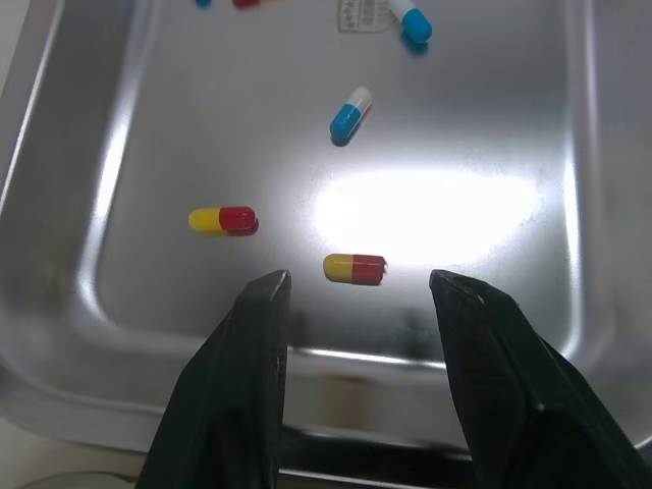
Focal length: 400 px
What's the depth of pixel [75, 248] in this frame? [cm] 13.2 cm from the camera.
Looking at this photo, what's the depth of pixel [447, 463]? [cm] Roughly 8.9 cm from the viewpoint.
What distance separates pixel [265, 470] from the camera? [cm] It's about 6.9 cm away.
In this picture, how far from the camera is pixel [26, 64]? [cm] Roughly 12.7 cm from the viewpoint.
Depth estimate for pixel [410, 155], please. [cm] Pixel [410, 155] sits about 13.4 cm away.
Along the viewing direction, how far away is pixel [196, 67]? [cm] Maybe 15.4 cm.
